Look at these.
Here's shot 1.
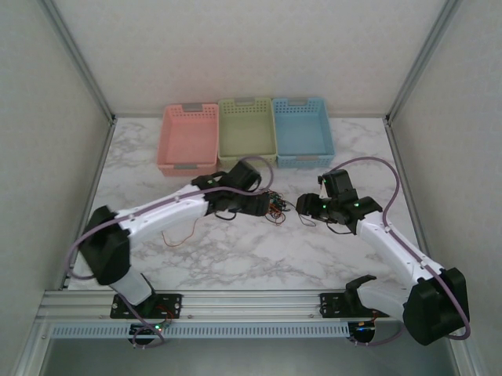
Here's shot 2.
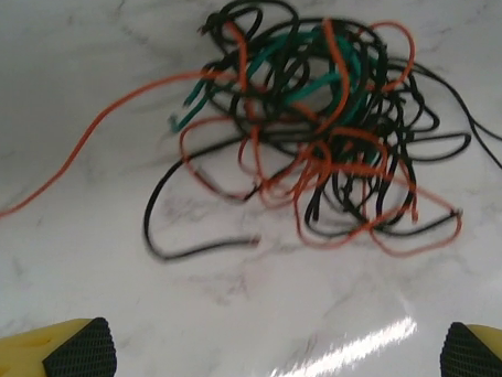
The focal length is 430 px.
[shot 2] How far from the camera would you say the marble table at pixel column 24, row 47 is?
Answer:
0.199 m
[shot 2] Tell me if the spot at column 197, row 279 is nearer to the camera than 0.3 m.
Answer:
yes
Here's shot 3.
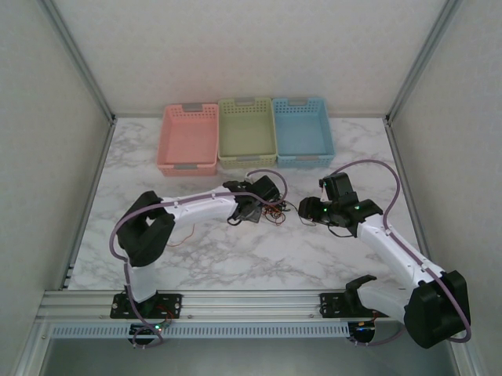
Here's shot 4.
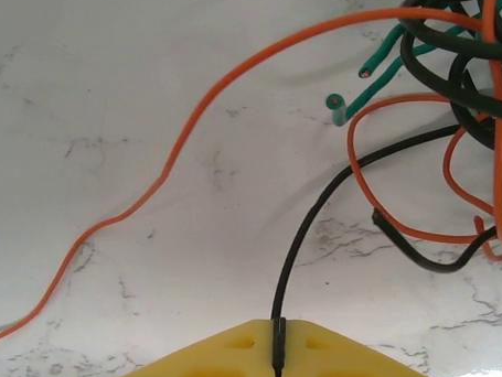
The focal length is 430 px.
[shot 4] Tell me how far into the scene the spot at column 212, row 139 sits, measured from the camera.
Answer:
0.141 m
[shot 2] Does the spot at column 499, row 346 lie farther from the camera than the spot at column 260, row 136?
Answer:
no
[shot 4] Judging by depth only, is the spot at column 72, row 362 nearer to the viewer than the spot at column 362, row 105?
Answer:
no
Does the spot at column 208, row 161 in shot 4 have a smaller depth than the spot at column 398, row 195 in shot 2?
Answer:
yes
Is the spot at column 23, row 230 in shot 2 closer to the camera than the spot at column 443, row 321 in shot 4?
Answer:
no
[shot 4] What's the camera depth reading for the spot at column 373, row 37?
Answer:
0.129 m
